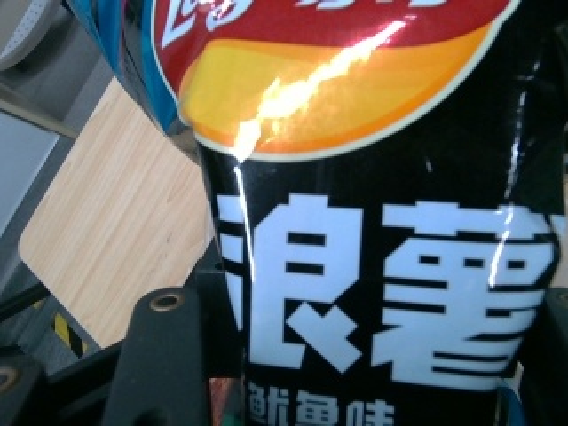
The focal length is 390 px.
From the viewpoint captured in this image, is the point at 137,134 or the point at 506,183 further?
the point at 137,134

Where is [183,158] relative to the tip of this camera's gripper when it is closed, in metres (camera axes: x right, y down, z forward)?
(-0.120, -0.064, 0.297)

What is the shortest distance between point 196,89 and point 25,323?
1627 millimetres

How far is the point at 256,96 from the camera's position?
0.062 meters

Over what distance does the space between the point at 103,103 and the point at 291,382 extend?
502 millimetres

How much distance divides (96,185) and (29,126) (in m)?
1.096

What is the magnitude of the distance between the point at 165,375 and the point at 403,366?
0.128ft

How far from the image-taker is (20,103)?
137.9 cm

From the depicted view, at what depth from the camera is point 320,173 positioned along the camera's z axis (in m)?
0.061

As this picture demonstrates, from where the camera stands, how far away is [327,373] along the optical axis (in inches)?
2.67

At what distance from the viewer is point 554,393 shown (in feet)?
0.200

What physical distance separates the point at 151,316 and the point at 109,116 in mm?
467

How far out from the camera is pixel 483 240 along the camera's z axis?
5.8cm

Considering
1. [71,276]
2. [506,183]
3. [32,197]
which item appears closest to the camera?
[506,183]

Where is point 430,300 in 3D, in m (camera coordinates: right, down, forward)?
(0.024, 0.014, 0.062)

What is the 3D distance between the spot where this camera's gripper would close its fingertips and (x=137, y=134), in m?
0.394

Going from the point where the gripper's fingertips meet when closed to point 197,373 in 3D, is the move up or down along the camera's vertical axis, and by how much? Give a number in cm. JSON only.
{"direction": "down", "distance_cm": 1.7}

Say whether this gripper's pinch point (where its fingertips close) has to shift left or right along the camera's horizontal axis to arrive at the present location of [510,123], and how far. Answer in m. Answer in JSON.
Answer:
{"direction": "right", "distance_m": 0.017}

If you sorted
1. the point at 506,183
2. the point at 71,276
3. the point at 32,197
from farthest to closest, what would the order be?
the point at 32,197
the point at 71,276
the point at 506,183

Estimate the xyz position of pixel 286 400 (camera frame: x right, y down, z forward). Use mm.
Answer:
(1, 35, 71)

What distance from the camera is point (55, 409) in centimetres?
6.9

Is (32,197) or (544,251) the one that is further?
(32,197)

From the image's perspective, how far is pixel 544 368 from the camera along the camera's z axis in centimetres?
6.5

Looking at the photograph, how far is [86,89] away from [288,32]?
1689 millimetres

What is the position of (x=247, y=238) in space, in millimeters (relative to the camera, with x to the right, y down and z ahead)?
(-6, 4, 66)

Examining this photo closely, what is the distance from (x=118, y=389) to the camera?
5.6 cm

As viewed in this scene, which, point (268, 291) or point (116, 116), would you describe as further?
point (116, 116)
